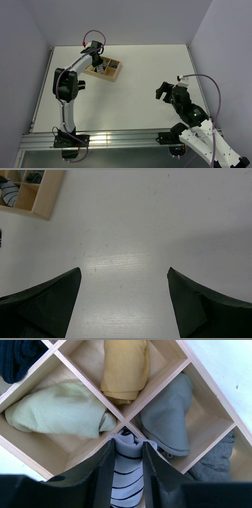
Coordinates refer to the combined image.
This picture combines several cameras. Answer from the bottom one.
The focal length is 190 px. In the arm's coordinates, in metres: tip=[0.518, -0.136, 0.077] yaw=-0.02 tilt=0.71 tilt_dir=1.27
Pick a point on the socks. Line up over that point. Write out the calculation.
Socks: at (127, 474)
Where the gripper would land: (128, 445)
Offset right in the image ≈ 0.000 m
Offset up in the image ≈ -0.025 m
Image right, in the arm's axes = (cos(yaw), sin(yaw)) = (cos(-0.02), sin(-0.02)) = (1.000, -0.020)
Image up, in the arm's axes = (-sin(yaw), cos(yaw)) = (0.020, 1.000)
Move = offset right × image right + offset up × image up = 0.000 × (1.000, -0.020) + (-0.025) × (0.020, 1.000) = (-0.001, -0.025) m
Goal = tip + move = (0.518, -0.136) + (-0.001, -0.025) = (0.517, -0.161) m
Length of the move = √((-0.001)² + (-0.025)²) = 0.025 m
Lined up before the move (within 0.02 m)? 0.025 ≥ 0.02, so no
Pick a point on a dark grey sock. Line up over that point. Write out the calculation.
Dark grey sock: at (217, 462)
Where the gripper would land: (128, 445)
Offset right in the image ≈ 0.103 m
Offset up in the image ≈ -0.034 m
Image right, in the arm's axes = (cos(yaw), sin(yaw)) = (cos(-0.02), sin(-0.02)) = (1.000, -0.020)
Image up, in the arm's axes = (-sin(yaw), cos(yaw)) = (0.020, 1.000)
Move = offset right × image right + offset up × image up = 0.103 × (1.000, -0.020) + (-0.034) × (0.020, 1.000) = (0.102, -0.036) m
Goal = tip + move = (0.518, -0.136) + (0.102, -0.036) = (0.620, -0.172) m
Length of the move = √(0.102² + (-0.036)²) = 0.108 m
Lined up before the move (within 0.02 m)? 0.108 ≥ 0.02, so no
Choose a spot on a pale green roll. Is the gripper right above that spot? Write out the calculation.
Pale green roll: at (56, 410)
Where the gripper would land: (128, 445)
Offset right in the image ≈ -0.057 m
Offset up in the image ≈ 0.026 m
Image right, in the arm's axes = (cos(yaw), sin(yaw)) = (cos(-0.02), sin(-0.02)) = (1.000, -0.020)
Image up, in the arm's axes = (-sin(yaw), cos(yaw)) = (0.020, 1.000)
Move = offset right × image right + offset up × image up = -0.057 × (1.000, -0.020) + 0.026 × (0.020, 1.000) = (-0.056, 0.027) m
Goal = tip + move = (0.518, -0.136) + (-0.056, 0.027) = (0.462, -0.109) m
Length of the move = √((-0.056)² + 0.027²) = 0.062 m
Lined up (within 0.02 m)? 0.062 ≥ 0.02, so no
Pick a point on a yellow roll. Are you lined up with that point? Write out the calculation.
Yellow roll: at (125, 355)
Where the gripper would land: (128, 445)
Offset right in the image ≈ 0.002 m
Offset up in the image ≈ 0.071 m
Image right, in the arm's axes = (cos(yaw), sin(yaw)) = (cos(-0.02), sin(-0.02)) = (1.000, -0.020)
Image up, in the arm's axes = (-sin(yaw), cos(yaw)) = (0.020, 1.000)
Move = offset right × image right + offset up × image up = 0.002 × (1.000, -0.020) + 0.071 × (0.020, 1.000) = (0.003, 0.071) m
Goal = tip + move = (0.518, -0.136) + (0.003, 0.071) = (0.521, -0.065) m
Length of the move = √(0.003² + 0.071²) = 0.071 m
Lined up (within 0.02 m)? 0.071 ≥ 0.02, so no
